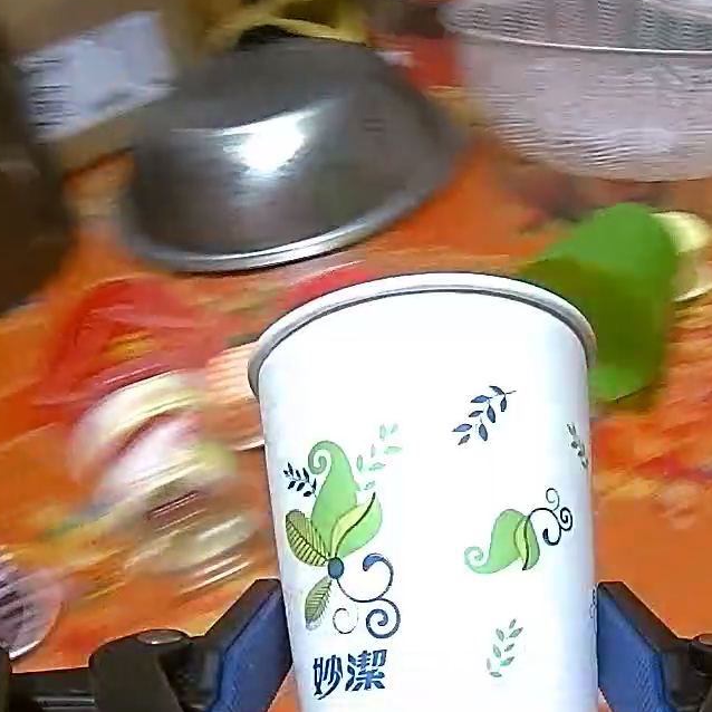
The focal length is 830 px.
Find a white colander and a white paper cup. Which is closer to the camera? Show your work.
White colander: at (640, 77), depth ≈ 37.9 cm
White paper cup: at (433, 535), depth ≈ 12.2 cm
Comparison: 12.2 < 37.9
Answer: white paper cup
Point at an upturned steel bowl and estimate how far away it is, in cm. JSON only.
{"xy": [288, 178], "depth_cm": 47.1}
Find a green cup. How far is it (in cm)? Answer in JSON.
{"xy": [612, 289], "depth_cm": 32.9}
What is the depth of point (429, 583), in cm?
12.0
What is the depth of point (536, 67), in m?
0.40
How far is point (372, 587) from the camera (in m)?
0.12
